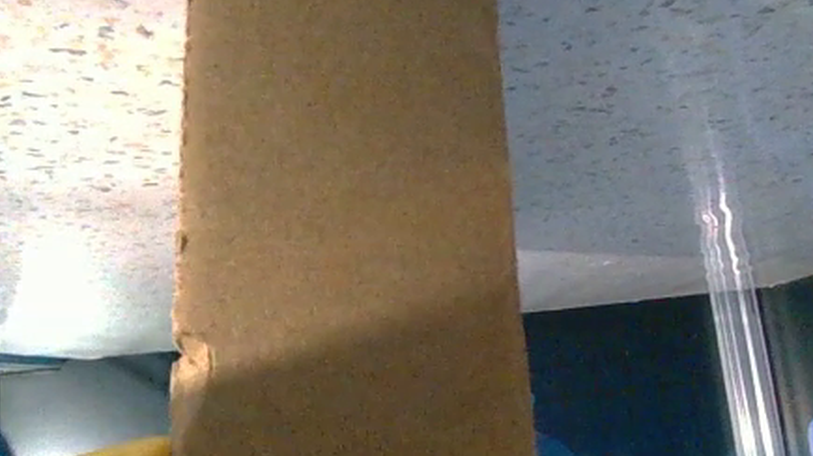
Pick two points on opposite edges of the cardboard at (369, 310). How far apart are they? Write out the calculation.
True span ≈ 4.1 cm
Endpoints: (174, 310), (518, 310)
Apparent span = 518 - 174 = 344 px
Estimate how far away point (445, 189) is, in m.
0.092
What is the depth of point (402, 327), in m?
0.088
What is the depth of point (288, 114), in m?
0.092
